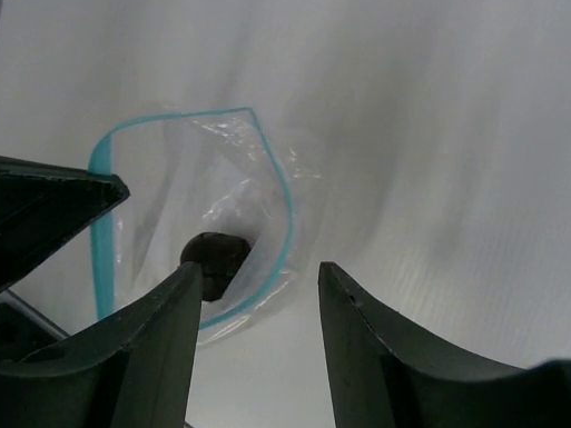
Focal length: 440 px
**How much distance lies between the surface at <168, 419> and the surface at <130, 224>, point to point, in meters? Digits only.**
0.368

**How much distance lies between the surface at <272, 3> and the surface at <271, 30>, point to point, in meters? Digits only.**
0.022

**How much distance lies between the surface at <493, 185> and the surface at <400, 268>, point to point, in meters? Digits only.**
0.084

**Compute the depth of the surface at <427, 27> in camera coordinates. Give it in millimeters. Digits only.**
303

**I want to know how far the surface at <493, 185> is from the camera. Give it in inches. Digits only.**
11.3

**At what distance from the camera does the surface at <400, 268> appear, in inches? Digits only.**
12.4

